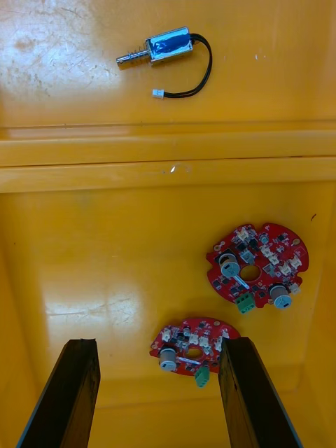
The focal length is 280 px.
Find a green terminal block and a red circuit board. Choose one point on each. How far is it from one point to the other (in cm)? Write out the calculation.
Green terminal block: pixel (246, 302), depth ≈ 26.3 cm
Red circuit board: pixel (208, 334), depth ≈ 27.0 cm
Offset across the image ≈ 4.9 cm
Depth offset = 27.0 − 26.3 = 0.7 cm
Distance = √(offset across the image² + depth offset²) = √(4.9² + 0.7²) = 4.9 cm
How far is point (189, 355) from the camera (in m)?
0.289
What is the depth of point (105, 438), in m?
0.295
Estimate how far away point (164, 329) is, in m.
0.268
